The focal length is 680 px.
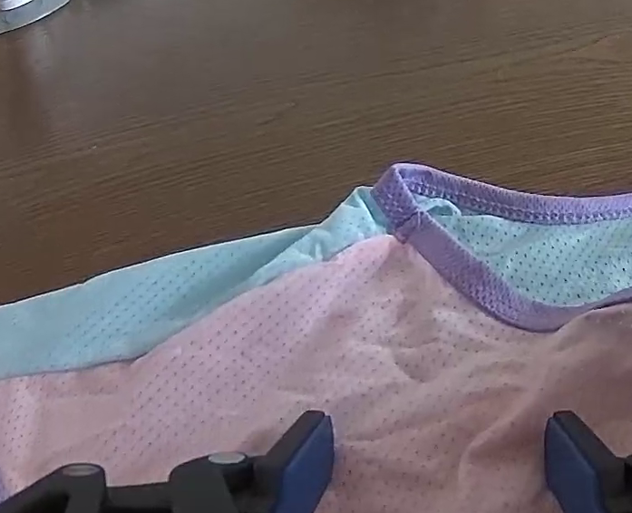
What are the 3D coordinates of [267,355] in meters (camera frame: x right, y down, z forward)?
(-0.015, 0.028, 0.197)

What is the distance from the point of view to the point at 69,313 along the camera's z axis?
22.2cm

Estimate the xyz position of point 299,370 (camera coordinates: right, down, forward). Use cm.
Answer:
(-0.5, 3.2, 19.2)

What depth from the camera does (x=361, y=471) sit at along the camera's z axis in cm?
16.5

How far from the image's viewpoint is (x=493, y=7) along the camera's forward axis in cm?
38.3

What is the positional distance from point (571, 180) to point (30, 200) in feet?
0.768

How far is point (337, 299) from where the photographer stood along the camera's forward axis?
0.687 ft

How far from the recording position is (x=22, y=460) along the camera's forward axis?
0.182m

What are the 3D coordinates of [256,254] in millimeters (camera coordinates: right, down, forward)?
(-20, -1, 228)

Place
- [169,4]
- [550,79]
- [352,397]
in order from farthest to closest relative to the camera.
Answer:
[169,4] > [550,79] > [352,397]

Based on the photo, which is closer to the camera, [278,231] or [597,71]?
[278,231]

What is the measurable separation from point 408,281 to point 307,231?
0.137ft

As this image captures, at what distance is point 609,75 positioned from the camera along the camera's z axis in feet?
1.007

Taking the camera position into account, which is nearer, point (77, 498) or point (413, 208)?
point (77, 498)

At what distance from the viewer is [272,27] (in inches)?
15.54

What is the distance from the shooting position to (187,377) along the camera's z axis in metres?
0.193

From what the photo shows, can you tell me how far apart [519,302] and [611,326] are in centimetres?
3.5

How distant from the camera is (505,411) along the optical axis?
6.64 inches

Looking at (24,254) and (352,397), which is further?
(24,254)

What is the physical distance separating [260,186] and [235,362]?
97 mm

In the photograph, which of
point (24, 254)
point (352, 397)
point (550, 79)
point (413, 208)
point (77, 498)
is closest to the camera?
point (77, 498)

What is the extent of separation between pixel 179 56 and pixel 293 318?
0.237 meters

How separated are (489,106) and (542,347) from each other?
15.0 cm
